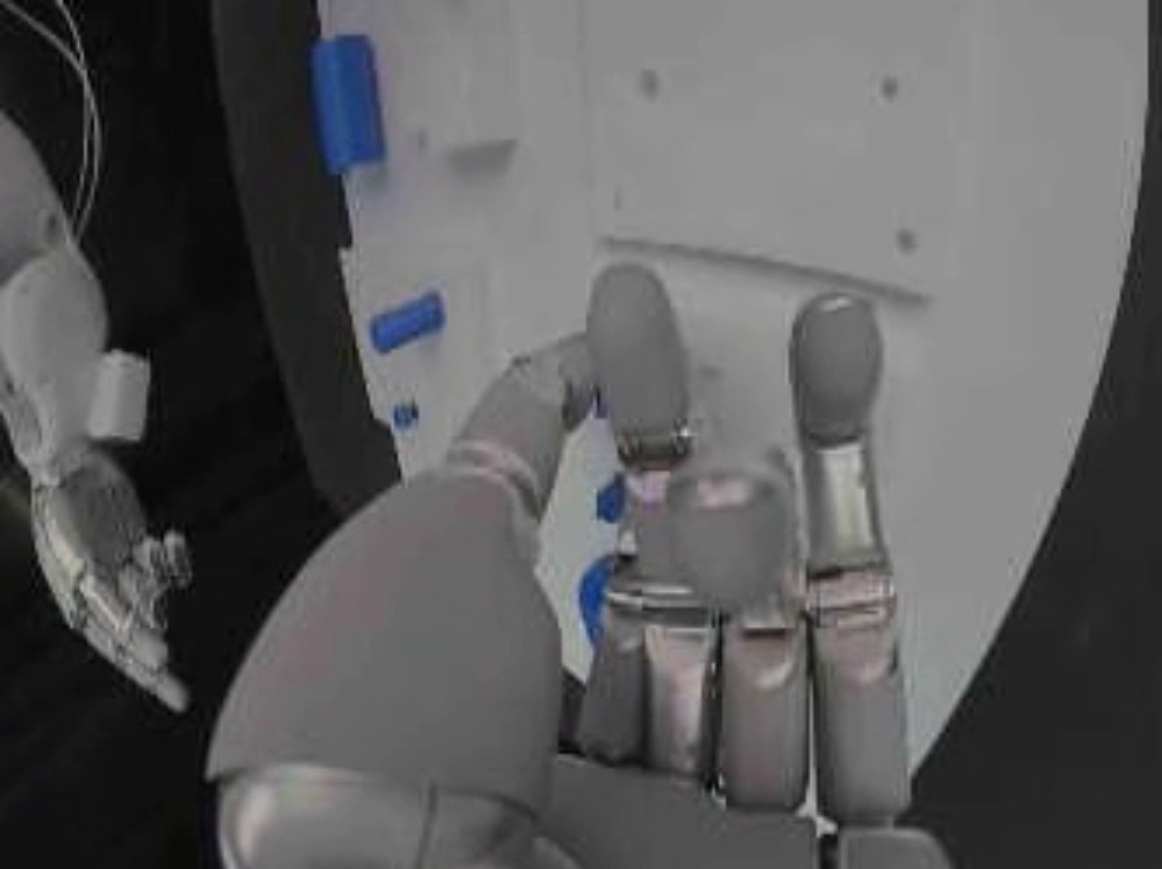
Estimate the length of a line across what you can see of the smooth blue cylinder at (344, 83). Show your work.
True size ≈ 5.6 cm
Endpoints: (339, 36), (354, 164)
Size in pixels = √((354 - 339)² + (164 - 36)²) = 129 px
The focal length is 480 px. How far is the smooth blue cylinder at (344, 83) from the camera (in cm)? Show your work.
Distance = focal length × true size / size in pixels = 480 × 5.6 / 129 = 20.8 cm
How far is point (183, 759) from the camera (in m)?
0.697
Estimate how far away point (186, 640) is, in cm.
89.3
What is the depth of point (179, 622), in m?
0.929
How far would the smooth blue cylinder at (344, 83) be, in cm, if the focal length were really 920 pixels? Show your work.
Distance = focal length × true size / size in pixels = 920 × 5.6 / 129 = 39.9 cm
